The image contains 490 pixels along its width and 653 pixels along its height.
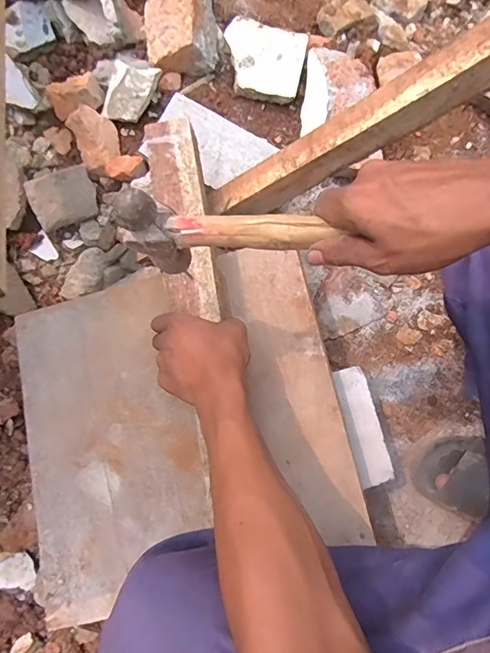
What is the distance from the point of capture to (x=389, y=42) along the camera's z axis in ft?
2.523

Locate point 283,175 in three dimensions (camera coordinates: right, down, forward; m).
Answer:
(0.047, -0.179, 0.561)

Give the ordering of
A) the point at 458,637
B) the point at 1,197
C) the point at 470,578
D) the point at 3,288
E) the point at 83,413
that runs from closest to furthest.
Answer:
1. the point at 458,637
2. the point at 470,578
3. the point at 3,288
4. the point at 83,413
5. the point at 1,197

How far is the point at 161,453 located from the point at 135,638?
0.883ft

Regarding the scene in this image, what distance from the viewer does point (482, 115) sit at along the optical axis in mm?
763

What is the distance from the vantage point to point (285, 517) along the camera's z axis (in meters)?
0.320

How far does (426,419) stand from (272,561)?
0.477 m

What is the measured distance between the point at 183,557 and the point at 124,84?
0.687 metres

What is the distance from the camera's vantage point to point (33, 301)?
735 millimetres

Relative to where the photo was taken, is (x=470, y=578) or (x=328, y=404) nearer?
(x=470, y=578)

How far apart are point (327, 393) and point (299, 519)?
24.4 cm

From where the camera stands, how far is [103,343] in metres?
0.620

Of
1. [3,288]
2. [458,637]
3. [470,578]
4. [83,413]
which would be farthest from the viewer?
[83,413]

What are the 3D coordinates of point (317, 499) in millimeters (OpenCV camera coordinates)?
(84, 202, 524)

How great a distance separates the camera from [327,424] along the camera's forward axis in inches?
21.48

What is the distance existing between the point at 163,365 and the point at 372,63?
607mm

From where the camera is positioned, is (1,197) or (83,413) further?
(1,197)

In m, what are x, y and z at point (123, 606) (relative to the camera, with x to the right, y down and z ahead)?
(-0.091, 0.210, 0.338)

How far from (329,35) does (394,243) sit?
24.99 inches

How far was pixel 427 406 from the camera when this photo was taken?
693mm

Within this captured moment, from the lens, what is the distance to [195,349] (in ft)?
1.529

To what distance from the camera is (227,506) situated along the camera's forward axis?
12.92 inches

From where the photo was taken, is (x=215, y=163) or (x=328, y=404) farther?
(x=215, y=163)
